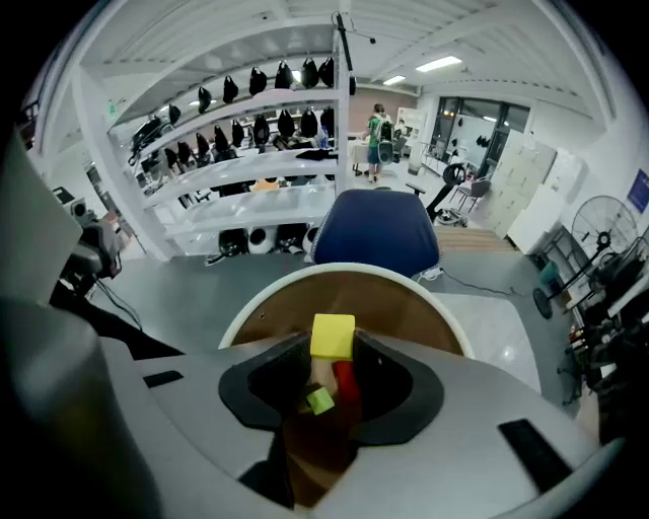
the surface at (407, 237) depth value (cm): 49.0
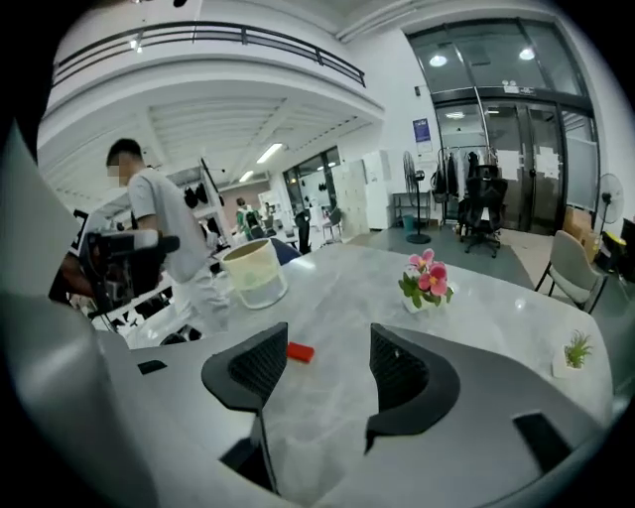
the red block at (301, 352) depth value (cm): 28.5
